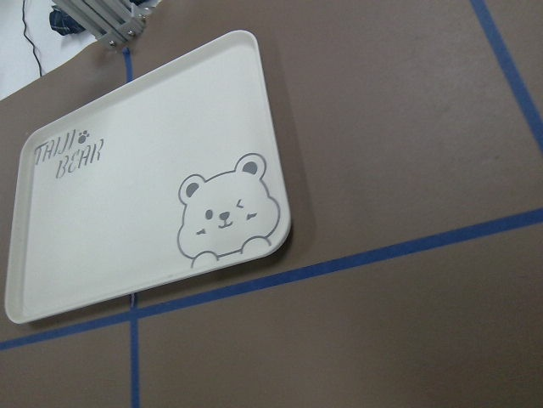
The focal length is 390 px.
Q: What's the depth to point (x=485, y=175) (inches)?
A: 11.8 in
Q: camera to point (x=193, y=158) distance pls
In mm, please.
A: 427 mm
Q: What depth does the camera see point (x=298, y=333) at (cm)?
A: 32.3 cm
